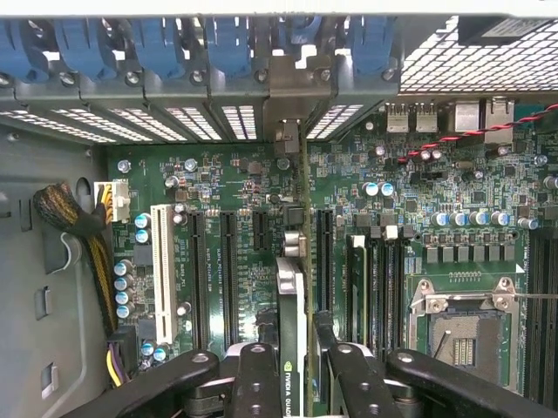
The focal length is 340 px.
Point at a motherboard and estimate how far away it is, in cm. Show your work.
Position in the image: (419, 257)
Edges: (113, 229), (531, 255)
Apparent size = sqrt((531 - 113)**2 + (255 - 229)**2) = 419 px
Real size ~ 27.8 cm
Depth = focal length * real size / apparent size = 340 * 27.8 / 419 = 22.6 cm
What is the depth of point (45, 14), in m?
0.068
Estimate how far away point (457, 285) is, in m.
0.229
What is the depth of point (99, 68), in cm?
9.9
